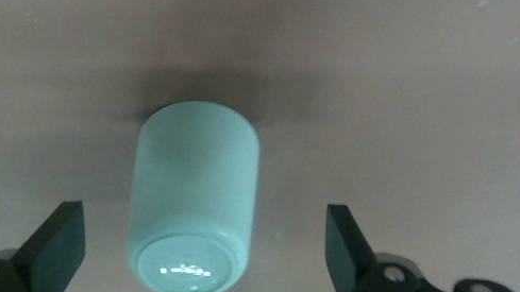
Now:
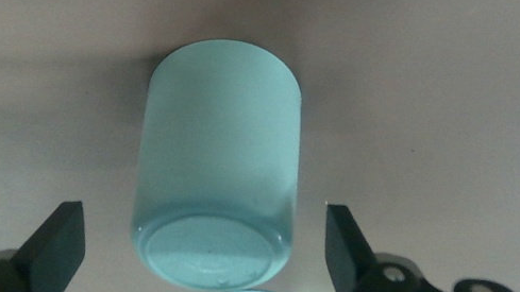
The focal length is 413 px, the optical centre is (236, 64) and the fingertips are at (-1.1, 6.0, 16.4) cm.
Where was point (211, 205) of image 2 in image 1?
[190, 227]
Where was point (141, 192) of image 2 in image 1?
[136, 215]
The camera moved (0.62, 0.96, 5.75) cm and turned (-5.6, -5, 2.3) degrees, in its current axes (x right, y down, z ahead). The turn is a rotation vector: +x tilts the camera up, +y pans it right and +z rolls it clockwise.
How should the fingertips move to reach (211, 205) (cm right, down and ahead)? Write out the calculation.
Same point in image 1: (190, 227)
Lens distortion: small
Corrected for the turn = (190, 227) rotated by (5.6, 5, -2.3) degrees = (233, 182)
Disparity in y = 182 - 205 = -23 px
Pixels from centre = 182 - 64 = 118 px
Depth = (focal length * move down - pixels from centre * move ahead) / disparity = (413 * 0.96 - 118 * 5.75) / (-23) = (396.48 - 678.5) / (-23) = -282.02 / (-23) = 12.3 cm
Right of the camera = (x - centre x) * depth / focal length = (211 - 236) * 12.3 / 413 = -0.7 cm
Down from the camera = (y - centre y) * depth / focal length = (205 - 64) * 12.3 / 413 = 4.2 cm
Offset = (right, down, depth) - fingertips = (-0.7, 4.2, 12.3) - (-1.1, 6.0, 16.4) = (0.4, -1.8, -4.1) cm
Between the fingers? no
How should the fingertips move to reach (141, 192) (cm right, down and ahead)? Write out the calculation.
Same point in image 1: (136, 215)
Lens distortion: small
Corrected for the turn = (136, 215) rotated by (5.6, 5, -2.3) degrees = (181, 172)
Disparity in x = 181 - 141 = 40 px
Pixels from centre = 181 - 236 = -55 px
Depth = (focal length * move right - pixels from centre * move ahead) / disparity = (413 * 0.62 - (-55) * 5.75) / 40 = (256.06 - (-316.25)) / 40 = 572.31 / 40 = 14.3 cm
Right of the camera = (x - centre x) * depth / focal length = (141 - 236) * 14.3 / 413 = -3.3 cm
Down from the camera = (y - centre y) * depth / focal length = (192 - 64) * 14.3 / 413 = 4.4 cm
Offset = (right, down, depth) - fingertips = (-3.3, 4.4, 14.3) - (-1.1, 6.0, 16.4) = (-2.2, -1.6, -2.1) cm
Between the fingers? maybe
